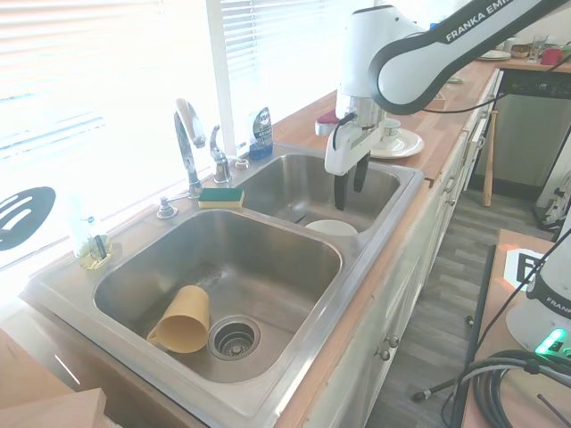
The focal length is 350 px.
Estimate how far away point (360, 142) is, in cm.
65.7
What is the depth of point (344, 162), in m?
0.62
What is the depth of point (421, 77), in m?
0.47
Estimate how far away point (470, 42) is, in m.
0.43
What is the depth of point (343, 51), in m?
0.58
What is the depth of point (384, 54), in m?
0.48
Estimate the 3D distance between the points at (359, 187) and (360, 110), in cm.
20.9
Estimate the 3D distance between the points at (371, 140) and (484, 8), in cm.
31.0
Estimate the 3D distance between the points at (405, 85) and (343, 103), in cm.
15.7
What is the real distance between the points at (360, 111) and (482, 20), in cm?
22.1
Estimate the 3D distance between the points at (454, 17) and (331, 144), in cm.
24.9
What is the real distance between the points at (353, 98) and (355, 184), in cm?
21.7
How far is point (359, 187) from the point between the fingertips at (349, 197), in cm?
4.1
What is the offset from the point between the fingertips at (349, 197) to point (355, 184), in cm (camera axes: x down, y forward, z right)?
-3.1, 2.4, 1.8
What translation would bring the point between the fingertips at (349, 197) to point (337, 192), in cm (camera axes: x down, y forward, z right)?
-0.8, -5.5, -3.3
